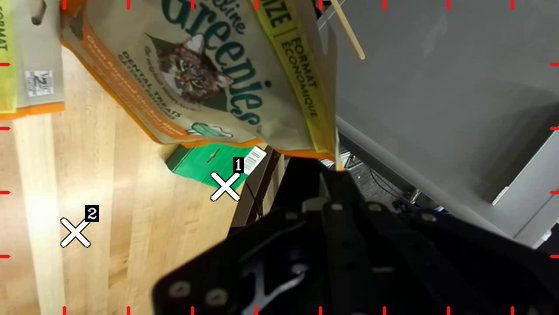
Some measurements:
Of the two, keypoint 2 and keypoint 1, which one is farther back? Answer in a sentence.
The more distant is keypoint 1.
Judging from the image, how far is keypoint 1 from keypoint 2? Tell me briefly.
Roughly 18.8 centimetres.
